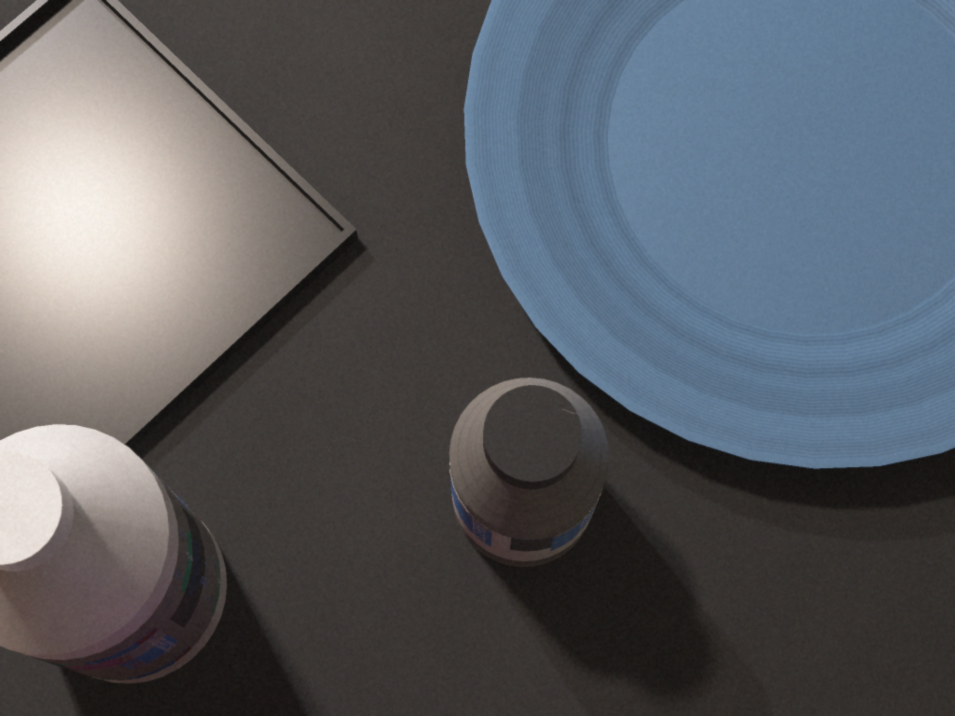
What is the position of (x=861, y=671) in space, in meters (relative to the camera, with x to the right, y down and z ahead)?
(0.136, 0.112, 0.577)

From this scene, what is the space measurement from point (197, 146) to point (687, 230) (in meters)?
0.19

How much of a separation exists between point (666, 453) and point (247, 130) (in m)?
0.20

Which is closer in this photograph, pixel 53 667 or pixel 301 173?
pixel 53 667

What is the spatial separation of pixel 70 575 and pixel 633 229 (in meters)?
0.26

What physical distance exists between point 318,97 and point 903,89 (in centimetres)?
22.8

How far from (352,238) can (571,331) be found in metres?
0.09

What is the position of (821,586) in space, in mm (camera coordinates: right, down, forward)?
(124, 83, 585)

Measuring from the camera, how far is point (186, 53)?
641 mm

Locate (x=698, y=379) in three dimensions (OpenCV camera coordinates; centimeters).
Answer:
(8.1, 0.8, 59.0)

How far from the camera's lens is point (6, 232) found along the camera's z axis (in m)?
0.62

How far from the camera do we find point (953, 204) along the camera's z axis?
24.39 inches

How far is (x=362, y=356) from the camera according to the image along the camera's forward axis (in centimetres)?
60.8

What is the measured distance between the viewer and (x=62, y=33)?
0.64 m

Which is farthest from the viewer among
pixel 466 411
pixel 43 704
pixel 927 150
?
pixel 927 150

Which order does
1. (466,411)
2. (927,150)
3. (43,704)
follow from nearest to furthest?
(466,411)
(43,704)
(927,150)

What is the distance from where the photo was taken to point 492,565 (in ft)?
1.93

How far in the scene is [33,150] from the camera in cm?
62.6

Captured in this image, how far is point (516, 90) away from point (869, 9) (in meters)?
0.15

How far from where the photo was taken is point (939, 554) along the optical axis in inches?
23.15

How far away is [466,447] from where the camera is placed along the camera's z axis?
1.686 feet

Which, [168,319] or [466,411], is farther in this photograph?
[168,319]
